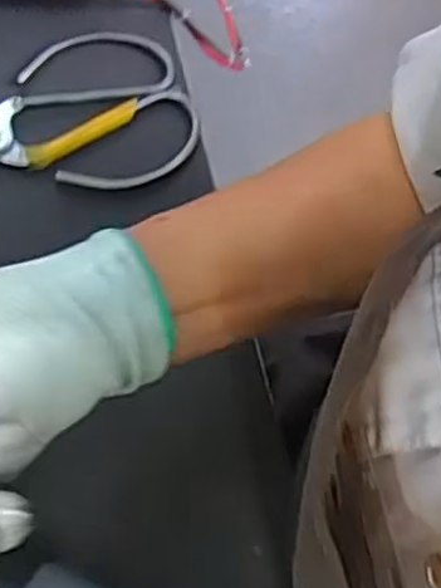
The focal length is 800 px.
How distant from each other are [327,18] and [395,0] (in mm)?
162

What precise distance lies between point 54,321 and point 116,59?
8.80 inches

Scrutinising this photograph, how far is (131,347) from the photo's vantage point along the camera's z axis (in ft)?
0.982

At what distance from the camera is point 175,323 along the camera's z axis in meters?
0.312

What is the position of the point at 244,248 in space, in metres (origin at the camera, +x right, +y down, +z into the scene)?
(0.009, -0.019, 0.314)

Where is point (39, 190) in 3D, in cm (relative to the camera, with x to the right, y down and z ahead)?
(-9.5, -5.5, 41.7)

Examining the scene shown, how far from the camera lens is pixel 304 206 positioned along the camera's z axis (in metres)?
0.323

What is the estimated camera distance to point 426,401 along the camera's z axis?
21.5 cm

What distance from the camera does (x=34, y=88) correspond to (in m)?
0.432

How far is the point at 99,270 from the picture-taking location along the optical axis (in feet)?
0.954

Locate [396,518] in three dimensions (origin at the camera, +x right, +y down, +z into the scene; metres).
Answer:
(0.045, 0.056, 0.224)

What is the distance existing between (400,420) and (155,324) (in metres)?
0.111

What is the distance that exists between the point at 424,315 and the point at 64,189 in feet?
0.816

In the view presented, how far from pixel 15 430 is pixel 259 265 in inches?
4.21

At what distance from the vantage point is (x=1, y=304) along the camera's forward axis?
0.888 feet

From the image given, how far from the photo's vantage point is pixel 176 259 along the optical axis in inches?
12.24

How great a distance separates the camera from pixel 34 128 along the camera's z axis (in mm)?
430
